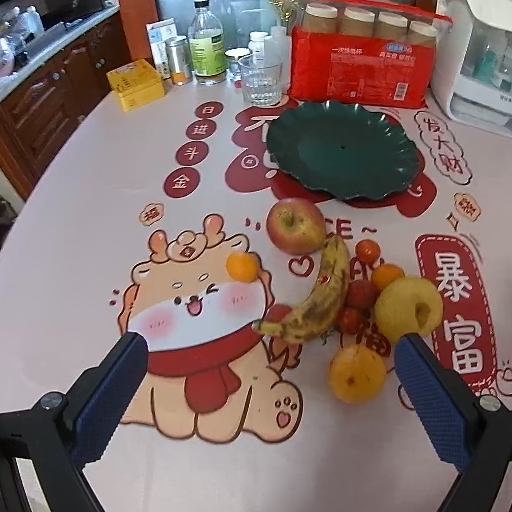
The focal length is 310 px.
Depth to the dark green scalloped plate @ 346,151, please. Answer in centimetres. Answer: 45.8 centimetres
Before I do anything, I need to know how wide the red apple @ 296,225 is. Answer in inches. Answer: 2.5 inches
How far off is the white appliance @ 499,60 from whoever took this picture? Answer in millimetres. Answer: 401 millimetres
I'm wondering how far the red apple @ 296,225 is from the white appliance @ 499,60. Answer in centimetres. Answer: 55.6 centimetres
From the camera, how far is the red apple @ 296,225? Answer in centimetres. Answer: 32.7 centimetres
